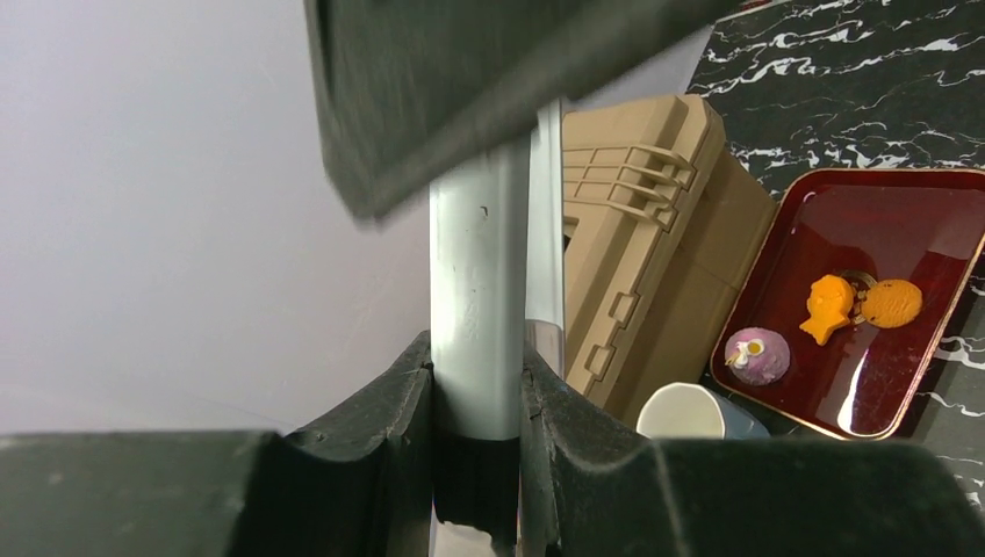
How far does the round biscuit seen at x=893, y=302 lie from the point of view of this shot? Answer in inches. 16.3 in
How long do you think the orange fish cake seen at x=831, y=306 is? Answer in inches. 2.5 in
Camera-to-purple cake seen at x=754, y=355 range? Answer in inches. 18.3 in
